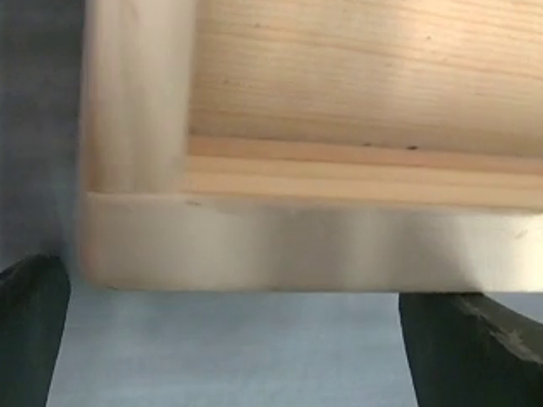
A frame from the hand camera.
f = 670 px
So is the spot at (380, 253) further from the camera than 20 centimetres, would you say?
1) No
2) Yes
1
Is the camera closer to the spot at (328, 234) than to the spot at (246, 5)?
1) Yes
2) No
1
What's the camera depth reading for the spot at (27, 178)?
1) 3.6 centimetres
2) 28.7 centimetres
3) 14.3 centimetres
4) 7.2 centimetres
3
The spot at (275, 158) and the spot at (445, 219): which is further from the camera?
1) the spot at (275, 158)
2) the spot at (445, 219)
1
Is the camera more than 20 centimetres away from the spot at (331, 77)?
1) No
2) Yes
1
